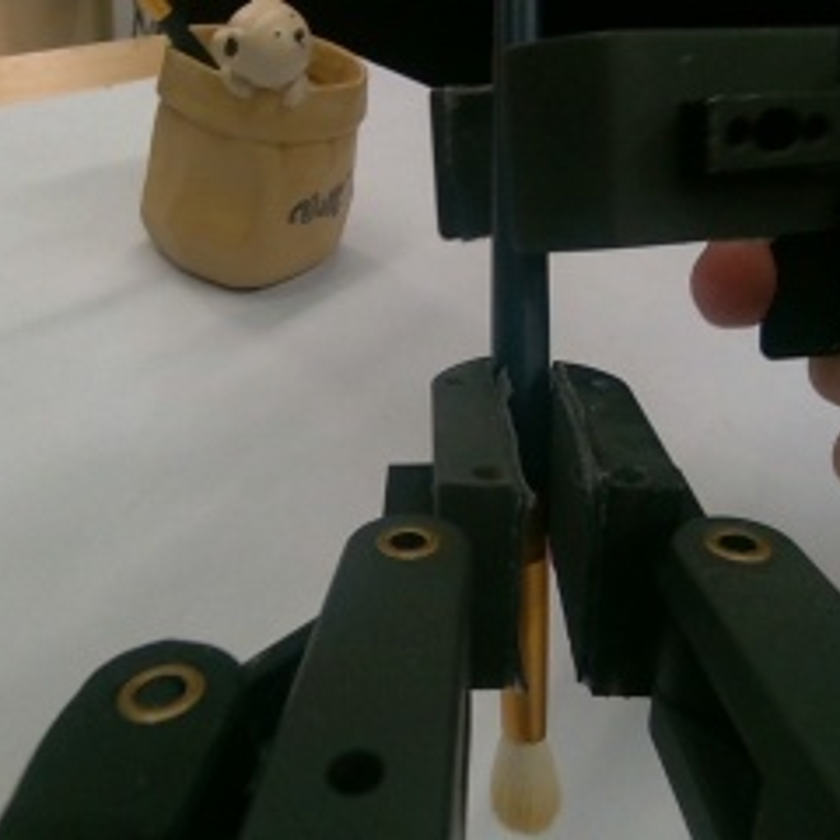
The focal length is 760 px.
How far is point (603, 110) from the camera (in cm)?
9.6
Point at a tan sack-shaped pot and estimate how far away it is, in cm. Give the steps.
Position in the image: (250, 187)
Edge pixels: (153, 146), (351, 173)
Size in pixels = sqrt((351 - 153)^2 + (173 - 146)^2) = 200 px
True size: about 7.3 cm
Distance = focal length * true size / size in pixels = 760 * 7.3 / 200 = 27.7 cm
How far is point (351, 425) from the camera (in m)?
0.254
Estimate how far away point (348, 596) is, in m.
0.066
